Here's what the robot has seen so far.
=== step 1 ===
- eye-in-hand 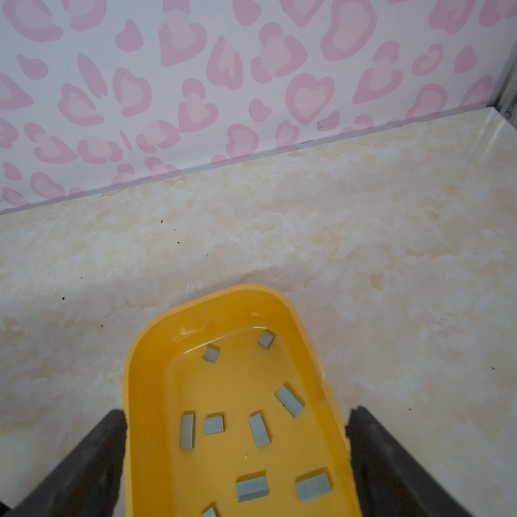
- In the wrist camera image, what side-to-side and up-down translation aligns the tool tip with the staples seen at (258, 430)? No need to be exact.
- Right: 2cm; down: 16cm.
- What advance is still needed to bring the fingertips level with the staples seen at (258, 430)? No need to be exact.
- About 11cm.
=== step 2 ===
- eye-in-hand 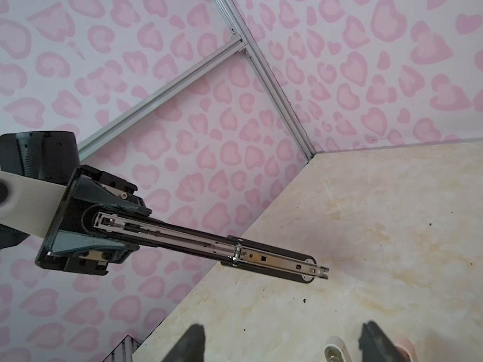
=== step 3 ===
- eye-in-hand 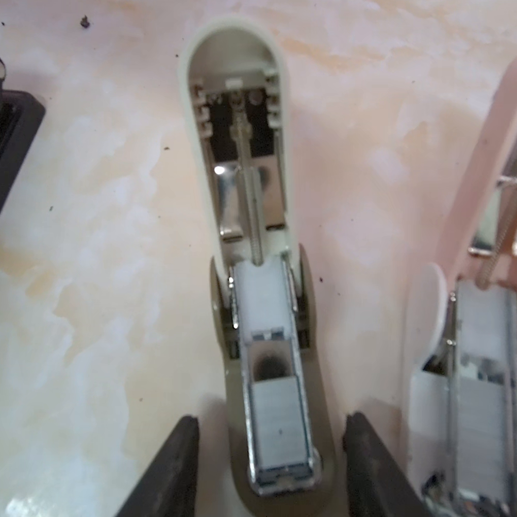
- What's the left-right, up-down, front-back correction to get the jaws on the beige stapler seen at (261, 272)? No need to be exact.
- Left: 0cm; up: 4cm; forward: 2cm.
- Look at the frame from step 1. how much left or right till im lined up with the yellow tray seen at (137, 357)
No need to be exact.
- Left: 9cm.
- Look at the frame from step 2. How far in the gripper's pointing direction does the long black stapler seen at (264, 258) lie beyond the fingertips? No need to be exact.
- About 16cm.
